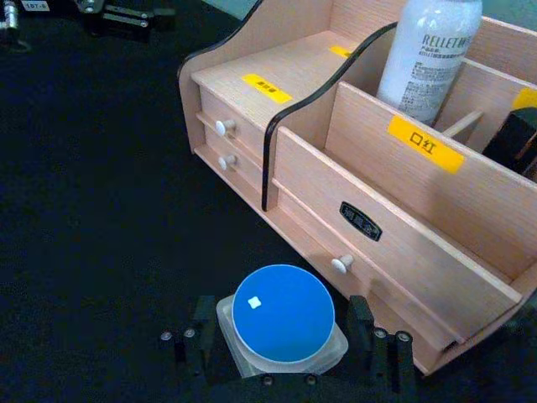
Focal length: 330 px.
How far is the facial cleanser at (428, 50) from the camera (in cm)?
20.2
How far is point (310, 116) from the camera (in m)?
0.236
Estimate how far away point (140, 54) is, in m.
0.480
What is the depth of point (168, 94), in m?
0.410
